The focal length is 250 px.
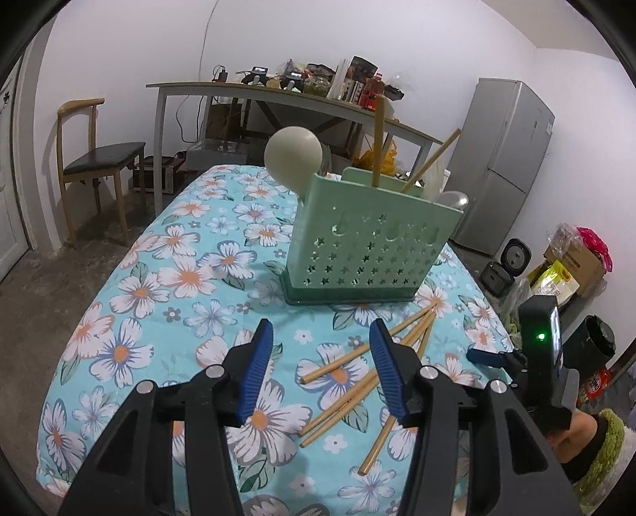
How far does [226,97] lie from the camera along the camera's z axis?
1.299m

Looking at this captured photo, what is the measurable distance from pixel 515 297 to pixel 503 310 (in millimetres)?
140

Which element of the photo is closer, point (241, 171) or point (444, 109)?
point (241, 171)

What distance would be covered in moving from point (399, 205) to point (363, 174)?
0.066m

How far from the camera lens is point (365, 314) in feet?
0.900

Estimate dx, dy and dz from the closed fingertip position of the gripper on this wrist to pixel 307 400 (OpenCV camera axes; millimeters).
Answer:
(-9, 73, 46)

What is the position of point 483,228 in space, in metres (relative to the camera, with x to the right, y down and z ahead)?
(1.469, -0.345, 1.796)

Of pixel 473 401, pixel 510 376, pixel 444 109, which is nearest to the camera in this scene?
pixel 473 401

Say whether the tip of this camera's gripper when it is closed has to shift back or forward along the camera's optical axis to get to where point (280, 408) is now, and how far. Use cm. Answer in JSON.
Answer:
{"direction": "forward", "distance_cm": 3.5}

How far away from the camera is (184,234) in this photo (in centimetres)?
29.4

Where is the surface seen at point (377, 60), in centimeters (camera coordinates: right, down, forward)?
(50.3, -177.0, 148.6)

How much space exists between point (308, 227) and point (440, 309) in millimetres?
233

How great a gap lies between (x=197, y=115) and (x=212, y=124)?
1.714 ft

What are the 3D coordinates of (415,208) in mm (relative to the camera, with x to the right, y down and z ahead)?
(98, -59, 226)

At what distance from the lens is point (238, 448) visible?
0.129 m

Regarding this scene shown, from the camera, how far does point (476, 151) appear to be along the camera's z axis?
1.612 m

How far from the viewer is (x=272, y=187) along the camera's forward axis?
500 millimetres

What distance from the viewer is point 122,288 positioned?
201 mm

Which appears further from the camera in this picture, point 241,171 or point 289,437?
point 241,171

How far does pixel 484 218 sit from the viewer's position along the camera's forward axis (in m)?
1.730

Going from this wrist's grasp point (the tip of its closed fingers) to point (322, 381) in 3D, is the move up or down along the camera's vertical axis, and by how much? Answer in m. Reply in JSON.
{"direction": "down", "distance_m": 0.063}

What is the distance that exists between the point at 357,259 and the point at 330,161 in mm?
1311

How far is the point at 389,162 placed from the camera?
68.35 inches

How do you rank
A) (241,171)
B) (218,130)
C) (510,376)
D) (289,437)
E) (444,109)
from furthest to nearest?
(444,109)
(218,130)
(241,171)
(510,376)
(289,437)

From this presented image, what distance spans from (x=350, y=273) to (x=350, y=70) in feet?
5.718

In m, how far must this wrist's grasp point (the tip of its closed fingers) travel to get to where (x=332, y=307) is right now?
0.142

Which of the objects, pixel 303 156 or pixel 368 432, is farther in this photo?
pixel 303 156
